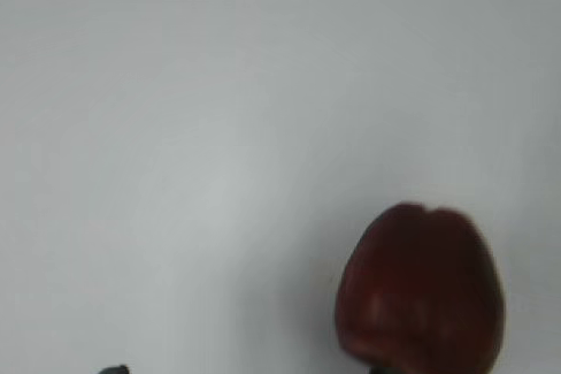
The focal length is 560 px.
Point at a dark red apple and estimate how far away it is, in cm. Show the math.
Location: (422, 297)
Opposite edges: (347, 264), (504, 320)
Size in the image = sqrt((504 - 347)^2 + (320 - 264)^2) = 167 px
Physical size: about 7.3 cm
Distance = focal length * physical size / size in the image = 560 * 7.3 / 167 = 24.5 cm
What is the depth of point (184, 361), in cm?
30.9
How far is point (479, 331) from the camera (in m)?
0.237
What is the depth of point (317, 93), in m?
0.292
